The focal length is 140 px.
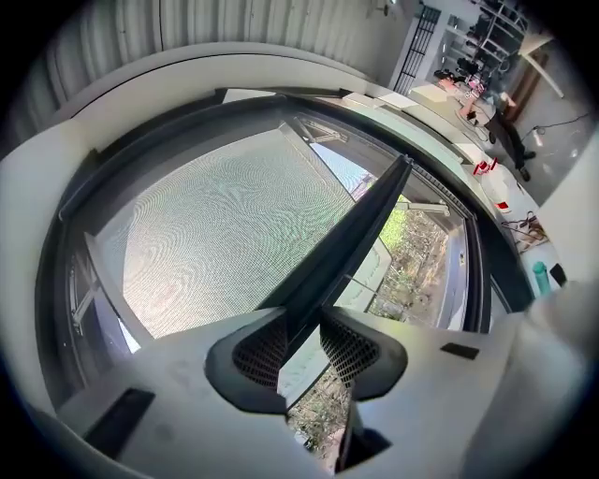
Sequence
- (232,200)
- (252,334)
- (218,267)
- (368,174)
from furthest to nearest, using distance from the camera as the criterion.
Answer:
1. (368,174)
2. (232,200)
3. (218,267)
4. (252,334)

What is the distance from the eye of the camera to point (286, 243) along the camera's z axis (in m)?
0.43

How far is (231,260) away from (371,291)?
0.50m

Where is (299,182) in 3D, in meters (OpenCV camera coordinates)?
(-0.010, -0.208, 0.507)

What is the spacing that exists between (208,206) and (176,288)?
0.780ft

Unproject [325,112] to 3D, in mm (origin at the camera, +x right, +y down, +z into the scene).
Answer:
(78, -436, 391)

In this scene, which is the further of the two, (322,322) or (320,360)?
(320,360)

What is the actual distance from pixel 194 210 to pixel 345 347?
17.60 inches

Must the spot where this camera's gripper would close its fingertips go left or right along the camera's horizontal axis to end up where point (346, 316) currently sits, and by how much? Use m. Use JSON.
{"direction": "right", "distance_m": 0.019}

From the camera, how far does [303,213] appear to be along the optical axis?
0.48 meters

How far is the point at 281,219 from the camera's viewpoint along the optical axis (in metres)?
0.44

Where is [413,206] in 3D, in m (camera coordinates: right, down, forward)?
(0.364, -0.107, 0.391)

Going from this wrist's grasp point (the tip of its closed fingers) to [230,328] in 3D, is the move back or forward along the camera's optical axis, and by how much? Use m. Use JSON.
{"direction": "back", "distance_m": 0.048}

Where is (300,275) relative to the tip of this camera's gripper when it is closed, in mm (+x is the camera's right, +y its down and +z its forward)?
(-9, -23, 4)

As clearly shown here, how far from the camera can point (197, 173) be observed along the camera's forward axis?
355 mm

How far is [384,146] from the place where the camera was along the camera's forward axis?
1.122 ft

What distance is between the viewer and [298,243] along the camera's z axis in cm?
44.9

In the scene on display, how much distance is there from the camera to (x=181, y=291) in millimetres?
280

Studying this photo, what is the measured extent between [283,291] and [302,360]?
0.42 meters

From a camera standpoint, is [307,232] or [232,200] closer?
[232,200]

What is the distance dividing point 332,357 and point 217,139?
585 mm

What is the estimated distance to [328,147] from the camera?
482 millimetres

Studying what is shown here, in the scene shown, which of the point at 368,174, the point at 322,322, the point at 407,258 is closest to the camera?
the point at 322,322

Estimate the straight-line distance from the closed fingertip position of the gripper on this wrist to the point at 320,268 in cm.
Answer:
3.0

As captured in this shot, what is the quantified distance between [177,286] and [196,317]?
0.299 feet

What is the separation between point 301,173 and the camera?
521 millimetres
